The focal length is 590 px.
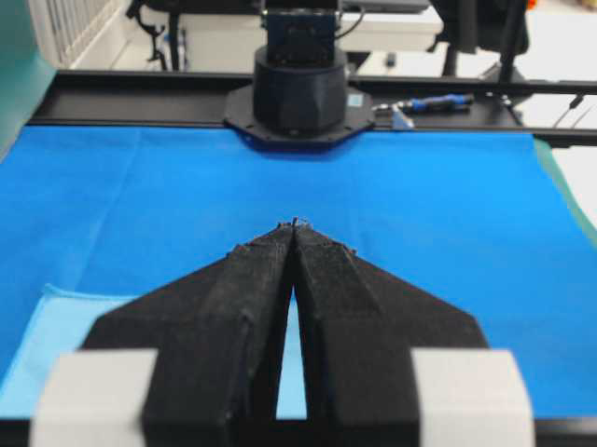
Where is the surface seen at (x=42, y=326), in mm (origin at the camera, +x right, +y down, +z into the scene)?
(-39, 17, 93)

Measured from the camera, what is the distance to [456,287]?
0.421 ft

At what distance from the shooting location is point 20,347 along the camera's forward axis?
90 millimetres

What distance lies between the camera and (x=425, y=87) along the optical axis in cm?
80.9

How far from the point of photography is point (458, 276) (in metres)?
0.127

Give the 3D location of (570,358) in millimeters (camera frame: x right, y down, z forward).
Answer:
(42, 21, 88)

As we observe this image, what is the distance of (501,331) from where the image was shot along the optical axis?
0.349 feet

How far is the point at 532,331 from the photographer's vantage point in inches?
3.73

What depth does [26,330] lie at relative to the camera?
9.1 cm

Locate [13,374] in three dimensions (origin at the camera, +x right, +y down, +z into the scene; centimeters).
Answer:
(-4.2, 2.4, 9.0)

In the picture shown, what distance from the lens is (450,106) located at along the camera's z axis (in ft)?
2.524

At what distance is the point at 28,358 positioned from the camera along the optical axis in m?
0.089
